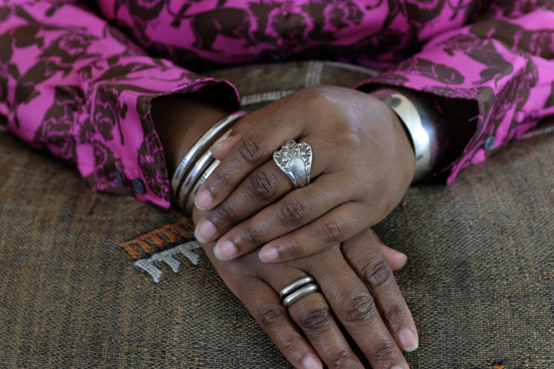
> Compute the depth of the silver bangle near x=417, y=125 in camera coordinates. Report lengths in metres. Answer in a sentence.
From where the picture was taken, the silver bangle near x=417, y=125 is about 0.51 m away.
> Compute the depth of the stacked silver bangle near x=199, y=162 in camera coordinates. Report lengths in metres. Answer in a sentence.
From where the picture was taken, the stacked silver bangle near x=199, y=162 is about 0.49 m away.
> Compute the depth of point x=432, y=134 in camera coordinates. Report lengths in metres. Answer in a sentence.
From where the picture was taken, point x=432, y=134 is about 0.52 m away.
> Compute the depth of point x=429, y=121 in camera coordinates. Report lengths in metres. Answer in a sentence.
From where the picture was taken, point x=429, y=121 is about 0.52 m away.
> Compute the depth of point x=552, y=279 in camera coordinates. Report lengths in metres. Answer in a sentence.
From where the picture was taken, point x=552, y=279 is about 0.47 m away.
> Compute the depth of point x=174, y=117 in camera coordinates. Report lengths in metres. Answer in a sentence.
From where the picture was taken, point x=174, y=117 is about 0.52 m away.
